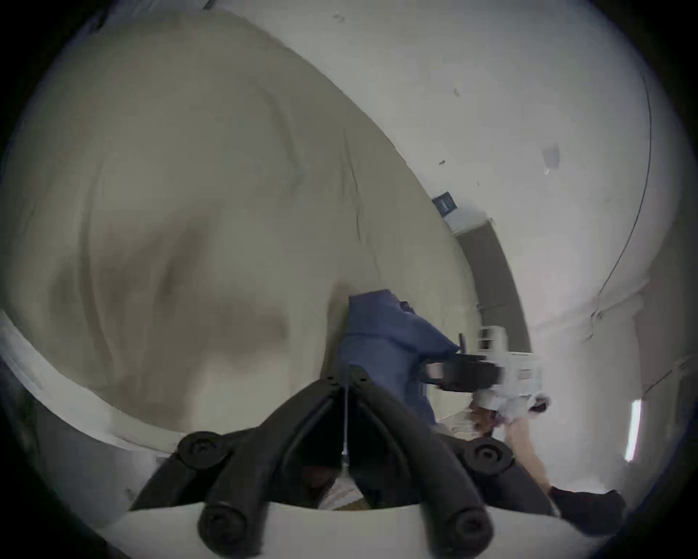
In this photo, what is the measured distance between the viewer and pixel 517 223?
1319 millimetres

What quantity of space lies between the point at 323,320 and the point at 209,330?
124mm

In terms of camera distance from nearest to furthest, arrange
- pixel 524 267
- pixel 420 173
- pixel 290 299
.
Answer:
1. pixel 290 299
2. pixel 420 173
3. pixel 524 267

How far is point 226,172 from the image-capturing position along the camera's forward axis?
176 mm

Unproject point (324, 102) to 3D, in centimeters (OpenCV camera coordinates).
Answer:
(-7.2, -50.8, 44.2)

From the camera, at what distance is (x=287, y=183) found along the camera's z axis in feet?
0.795

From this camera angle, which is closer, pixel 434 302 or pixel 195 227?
pixel 195 227

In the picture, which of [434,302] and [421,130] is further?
[421,130]

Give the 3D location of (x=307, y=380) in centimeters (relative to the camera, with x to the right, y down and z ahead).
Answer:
(-4.3, 10.1, 19.0)

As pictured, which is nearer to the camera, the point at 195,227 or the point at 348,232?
the point at 195,227

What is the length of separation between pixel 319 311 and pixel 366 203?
0.260 m

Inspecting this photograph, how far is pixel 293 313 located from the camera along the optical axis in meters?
0.201

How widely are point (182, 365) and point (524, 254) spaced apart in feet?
8.027

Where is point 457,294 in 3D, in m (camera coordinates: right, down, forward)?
(0.468, 0.061, 0.820)

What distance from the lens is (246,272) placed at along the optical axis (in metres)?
0.173

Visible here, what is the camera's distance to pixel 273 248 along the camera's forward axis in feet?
0.663

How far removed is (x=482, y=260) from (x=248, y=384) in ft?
4.770

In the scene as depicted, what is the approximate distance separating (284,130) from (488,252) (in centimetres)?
140.2

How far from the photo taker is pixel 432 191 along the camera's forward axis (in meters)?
1.231

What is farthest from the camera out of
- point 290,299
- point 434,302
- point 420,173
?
point 420,173

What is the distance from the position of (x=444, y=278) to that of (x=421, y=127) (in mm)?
836

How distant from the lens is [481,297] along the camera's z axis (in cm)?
110.3

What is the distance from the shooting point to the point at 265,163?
221mm
